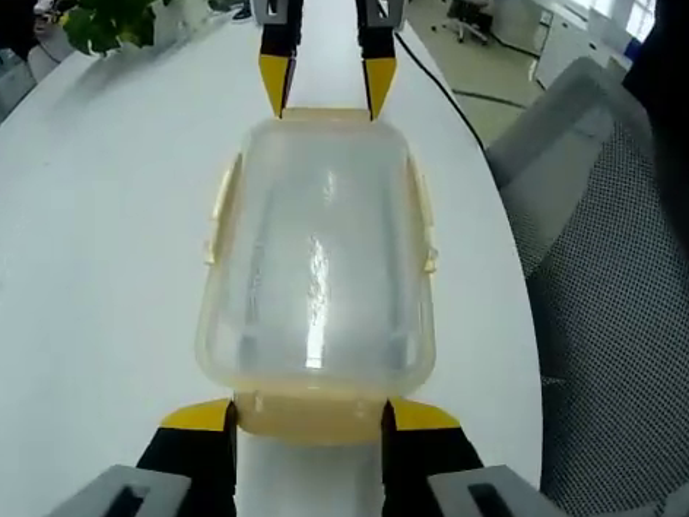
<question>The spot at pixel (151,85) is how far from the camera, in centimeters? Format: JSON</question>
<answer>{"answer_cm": 38.1}</answer>
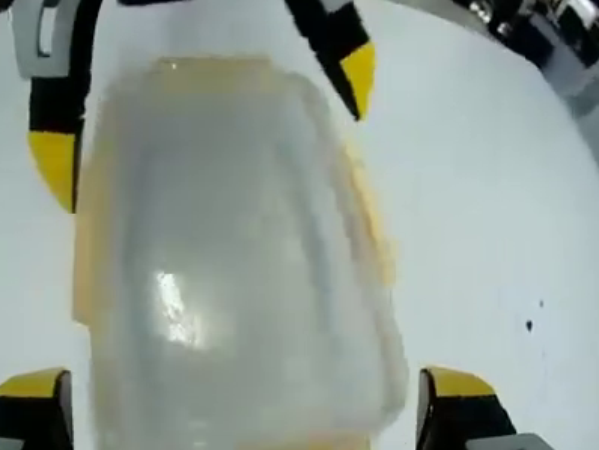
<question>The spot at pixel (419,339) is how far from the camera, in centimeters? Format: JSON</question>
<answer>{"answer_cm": 19.2}</answer>
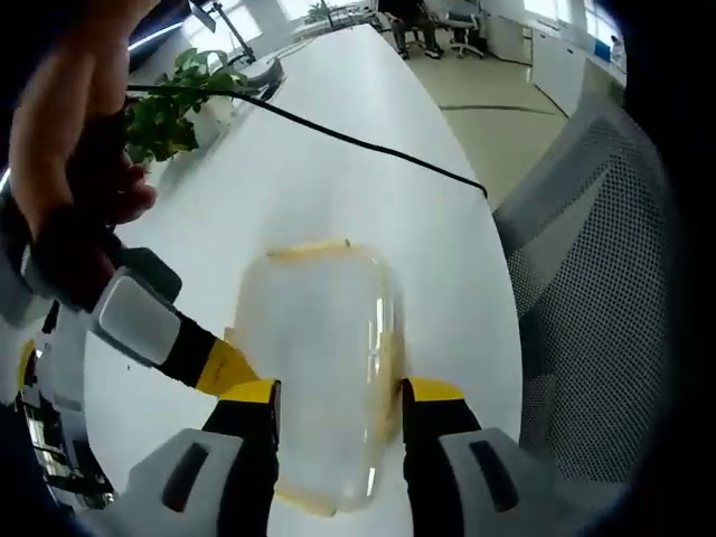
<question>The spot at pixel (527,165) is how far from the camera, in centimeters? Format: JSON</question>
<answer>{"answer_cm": 108.4}</answer>
